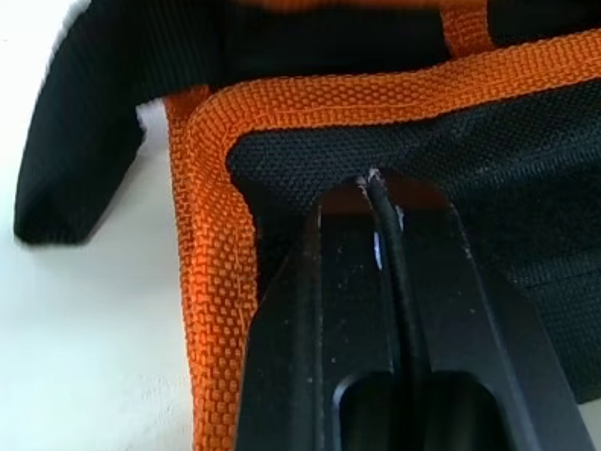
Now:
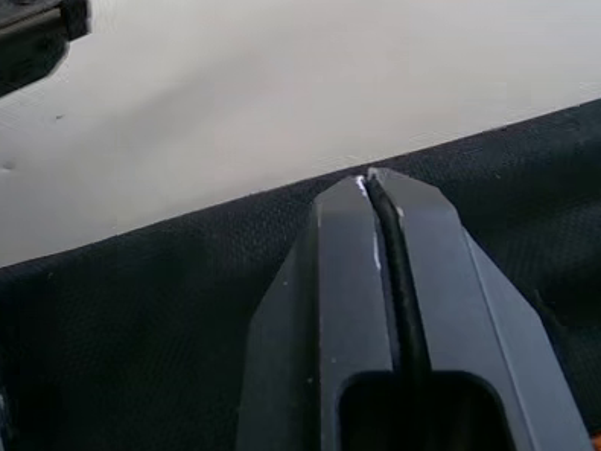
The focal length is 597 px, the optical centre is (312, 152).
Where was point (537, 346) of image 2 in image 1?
on the gripper
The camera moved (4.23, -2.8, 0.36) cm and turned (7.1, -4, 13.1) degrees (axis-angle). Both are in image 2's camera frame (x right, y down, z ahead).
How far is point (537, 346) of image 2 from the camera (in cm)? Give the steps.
In image 1: it moves with the camera, so can't triangulate
Depth by eye ≈ 6.2 cm
